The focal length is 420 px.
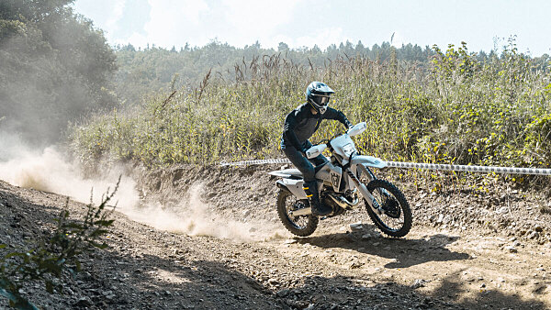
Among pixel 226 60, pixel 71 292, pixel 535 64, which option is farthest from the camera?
pixel 226 60

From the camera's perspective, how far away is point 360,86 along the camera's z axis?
9.87m

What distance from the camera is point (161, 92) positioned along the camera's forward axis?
55.5 ft

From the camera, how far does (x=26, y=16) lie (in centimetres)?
2791

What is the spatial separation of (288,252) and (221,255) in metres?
1.01

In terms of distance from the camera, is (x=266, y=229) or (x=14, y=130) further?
(x=14, y=130)

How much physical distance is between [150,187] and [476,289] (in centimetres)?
904

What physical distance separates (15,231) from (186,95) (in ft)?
35.9

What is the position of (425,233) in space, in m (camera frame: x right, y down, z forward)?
(2.15, 1.12, 6.02)

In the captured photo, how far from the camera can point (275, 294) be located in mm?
4133

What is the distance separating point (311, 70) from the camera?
12.2 metres

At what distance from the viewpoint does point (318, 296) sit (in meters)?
3.95

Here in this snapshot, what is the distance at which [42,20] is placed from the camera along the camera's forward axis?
28453 millimetres

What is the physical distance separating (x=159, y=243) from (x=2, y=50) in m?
25.3

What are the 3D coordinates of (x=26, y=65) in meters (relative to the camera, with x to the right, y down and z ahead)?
(-14.99, -5.38, 25.31)

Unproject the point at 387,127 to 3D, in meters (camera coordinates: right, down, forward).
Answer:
(2.15, -0.54, 8.06)

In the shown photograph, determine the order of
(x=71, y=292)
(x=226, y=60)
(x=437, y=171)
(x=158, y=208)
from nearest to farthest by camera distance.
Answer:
(x=71, y=292) → (x=437, y=171) → (x=158, y=208) → (x=226, y=60)

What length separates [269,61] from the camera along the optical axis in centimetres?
1262

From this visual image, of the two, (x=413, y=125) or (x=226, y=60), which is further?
(x=226, y=60)

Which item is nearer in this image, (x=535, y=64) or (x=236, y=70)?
(x=535, y=64)

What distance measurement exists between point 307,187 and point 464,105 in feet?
10.3

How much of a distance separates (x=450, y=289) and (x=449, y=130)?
3.77 meters

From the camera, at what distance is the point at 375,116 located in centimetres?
851
